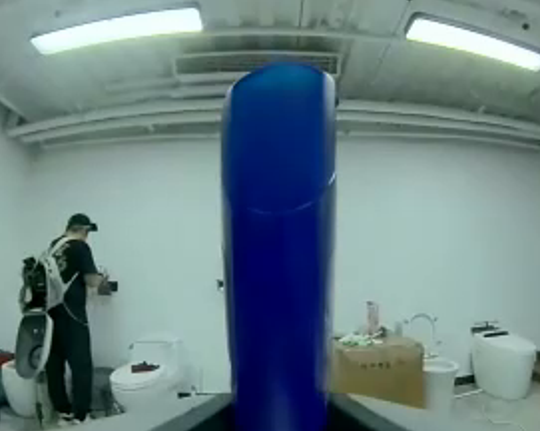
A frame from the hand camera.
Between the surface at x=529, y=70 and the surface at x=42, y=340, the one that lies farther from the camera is the surface at x=529, y=70.
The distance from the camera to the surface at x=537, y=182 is 2.82 m.
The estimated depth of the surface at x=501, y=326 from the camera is 2.49 m.
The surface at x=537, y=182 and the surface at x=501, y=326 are 1.76 m apart.
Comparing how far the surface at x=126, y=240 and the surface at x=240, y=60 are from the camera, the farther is the surface at x=126, y=240.
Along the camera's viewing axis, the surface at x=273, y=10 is 1.93 m out.
